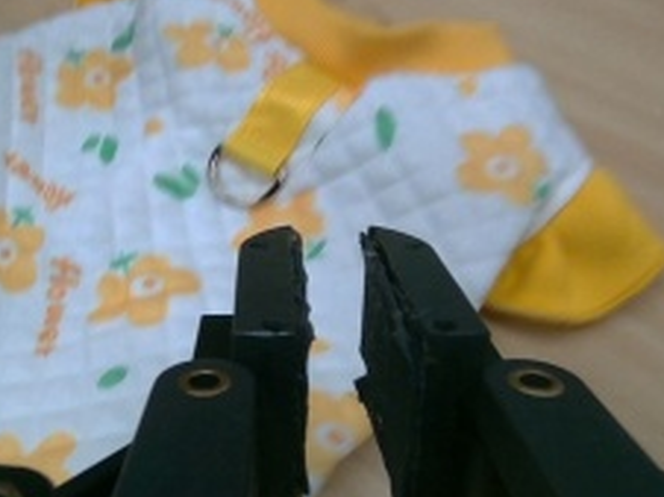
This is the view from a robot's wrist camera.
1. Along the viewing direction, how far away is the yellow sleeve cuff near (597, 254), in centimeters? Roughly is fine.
About 18 centimeters.
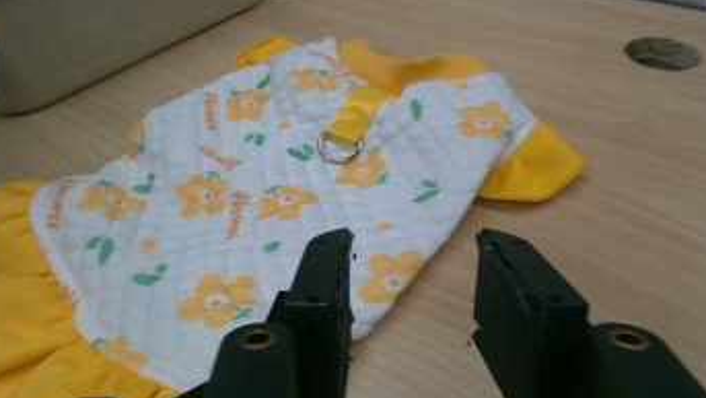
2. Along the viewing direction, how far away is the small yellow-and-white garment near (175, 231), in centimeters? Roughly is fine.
About 21 centimeters.
